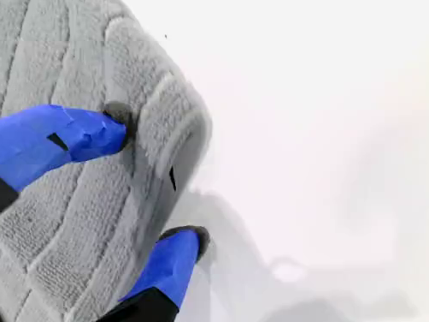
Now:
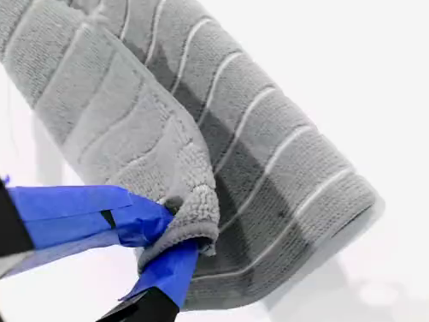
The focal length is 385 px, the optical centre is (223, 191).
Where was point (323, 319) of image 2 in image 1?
out of view
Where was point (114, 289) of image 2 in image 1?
out of view
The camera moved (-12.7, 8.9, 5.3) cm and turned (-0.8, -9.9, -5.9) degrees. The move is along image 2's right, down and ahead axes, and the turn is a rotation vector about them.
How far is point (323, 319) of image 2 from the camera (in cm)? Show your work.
Match in image 1: out of view, so can't triangulate
Estimated depth: about 19.6 cm
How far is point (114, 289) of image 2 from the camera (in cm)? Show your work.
Match in image 1: out of view, so can't triangulate
Estimated depth: about 29.3 cm
